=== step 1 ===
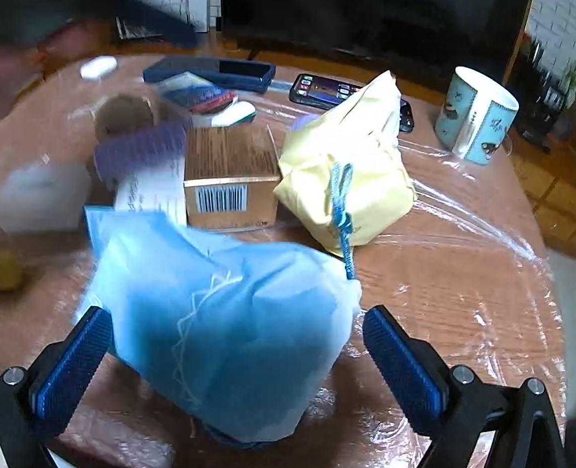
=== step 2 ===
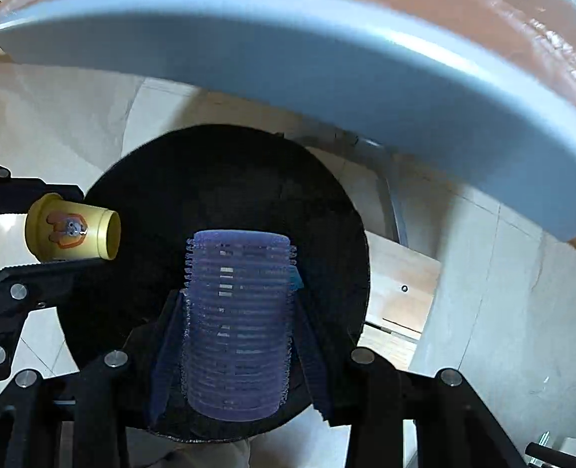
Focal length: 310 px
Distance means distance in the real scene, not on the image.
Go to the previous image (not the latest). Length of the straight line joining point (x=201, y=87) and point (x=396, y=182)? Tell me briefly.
Roughly 252 millimeters in a straight line.
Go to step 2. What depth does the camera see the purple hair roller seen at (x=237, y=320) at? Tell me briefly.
Maybe 99 millimeters.
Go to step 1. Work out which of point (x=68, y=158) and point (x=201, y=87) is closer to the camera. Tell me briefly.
Looks like point (x=68, y=158).
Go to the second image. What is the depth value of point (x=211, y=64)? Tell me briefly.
Roughly 80 millimeters from the viewpoint.
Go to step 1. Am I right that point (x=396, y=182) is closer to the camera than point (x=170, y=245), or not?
No.
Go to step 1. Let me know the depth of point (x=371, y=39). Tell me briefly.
Roughly 983 millimeters.
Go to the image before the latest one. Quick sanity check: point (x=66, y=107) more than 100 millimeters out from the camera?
Yes.
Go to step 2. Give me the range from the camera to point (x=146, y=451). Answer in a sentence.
The depth is 269 millimeters.
